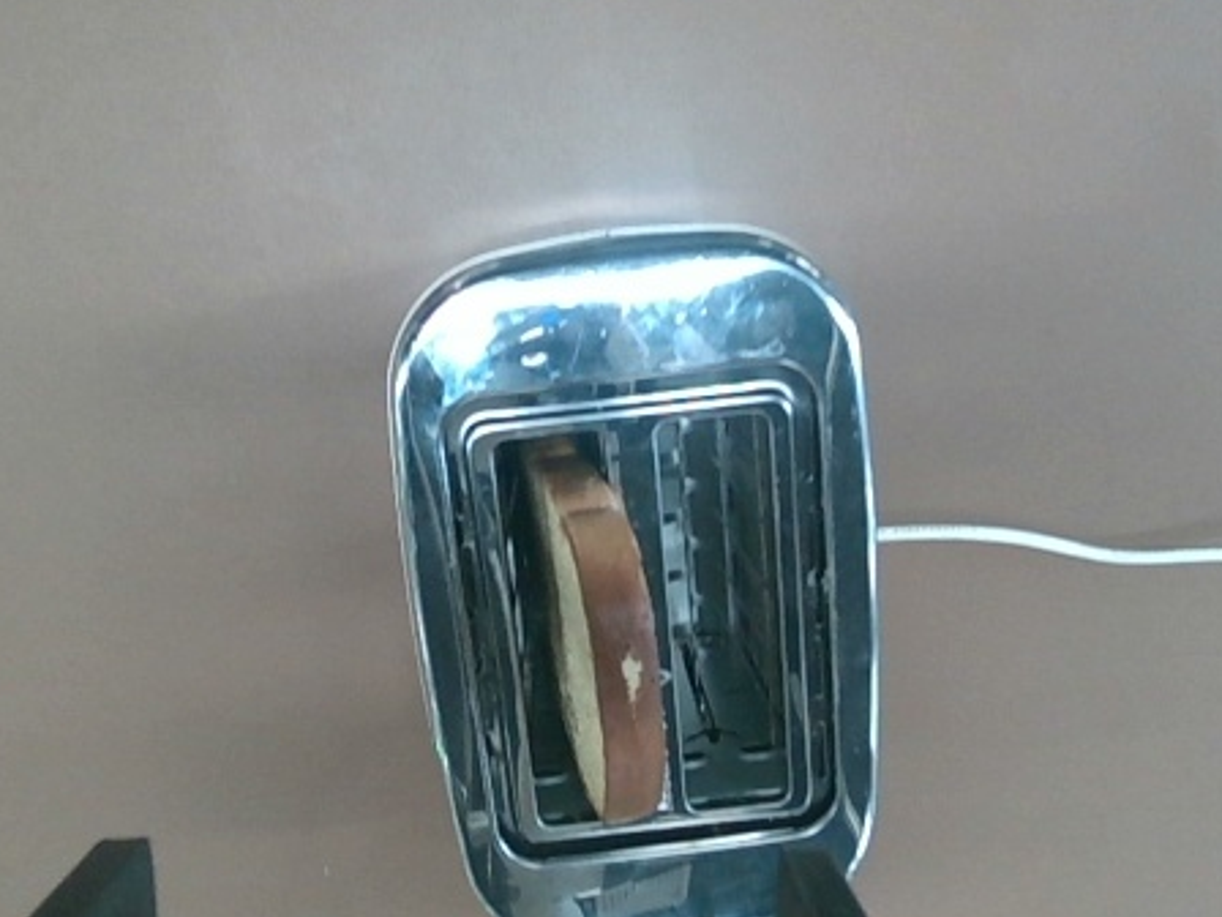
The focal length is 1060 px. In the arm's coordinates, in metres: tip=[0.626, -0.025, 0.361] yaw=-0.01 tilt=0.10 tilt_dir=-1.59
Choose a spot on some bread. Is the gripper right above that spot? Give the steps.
Bread: pixel (595, 631)
Spot straight below the gripper: (508, 544)
Gap right in the image ≈ 0.026 m
Gap up in the image ≈ -0.012 m
Image right, in the arm's axes = (cos(yaw), sin(yaw)) = (cos(-0.01), sin(-0.01)) = (1.000, -0.010)
Image up, in the arm's axes = (-sin(yaw), cos(yaw)) = (0.010, 1.000)
Move = gap right * image right + gap up * image up = 0.026 * (1.000, -0.010) + (-0.012) * (0.010, 1.000) = (0.026, -0.012) m
Target = tip + move = (0.626, -0.025) + (0.026, -0.012) = (0.652, -0.037) m
Distance to move = sqrt(0.026^2 + (-0.012)^2) = 0.029 m
Lined up (within 0.02 m)? 0.029 >= 0.02, so no
